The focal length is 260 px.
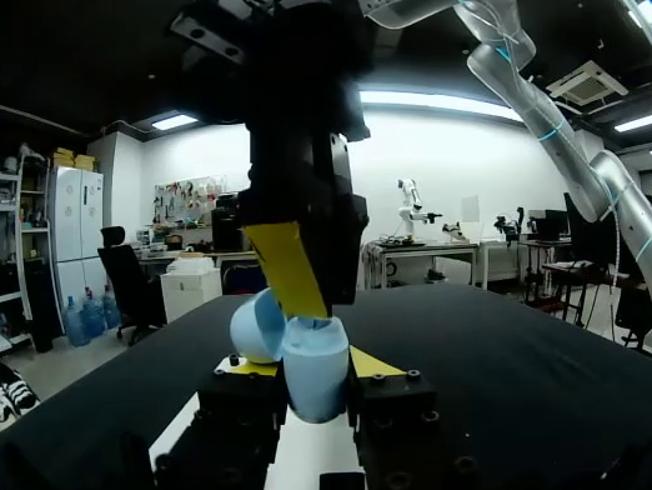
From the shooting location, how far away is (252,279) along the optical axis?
2.76 metres

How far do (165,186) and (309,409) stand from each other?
3.93 meters

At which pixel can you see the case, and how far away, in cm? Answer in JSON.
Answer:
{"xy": [307, 366], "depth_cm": 8.5}

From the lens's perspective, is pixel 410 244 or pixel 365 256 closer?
pixel 410 244

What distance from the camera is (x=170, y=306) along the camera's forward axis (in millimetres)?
1987

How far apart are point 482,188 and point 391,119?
147.3 cm

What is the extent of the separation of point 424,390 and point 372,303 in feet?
1.62

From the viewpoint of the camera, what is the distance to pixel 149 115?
2.69 meters

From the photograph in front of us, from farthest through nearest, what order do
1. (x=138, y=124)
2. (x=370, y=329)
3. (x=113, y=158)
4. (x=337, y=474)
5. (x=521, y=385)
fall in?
(x=138, y=124), (x=113, y=158), (x=370, y=329), (x=521, y=385), (x=337, y=474)

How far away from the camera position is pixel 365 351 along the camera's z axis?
12.60 inches

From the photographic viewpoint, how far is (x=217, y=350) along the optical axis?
32.5cm

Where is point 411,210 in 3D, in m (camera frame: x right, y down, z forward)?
(0.886, -0.357, 2.620)

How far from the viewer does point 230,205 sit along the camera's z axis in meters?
2.71

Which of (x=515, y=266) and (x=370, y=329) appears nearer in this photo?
(x=370, y=329)

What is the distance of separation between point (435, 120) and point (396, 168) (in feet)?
3.03

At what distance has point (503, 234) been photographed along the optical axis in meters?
2.62

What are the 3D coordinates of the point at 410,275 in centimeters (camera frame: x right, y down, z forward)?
(102.1, 36.7, 306.7)

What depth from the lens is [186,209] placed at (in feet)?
10.32
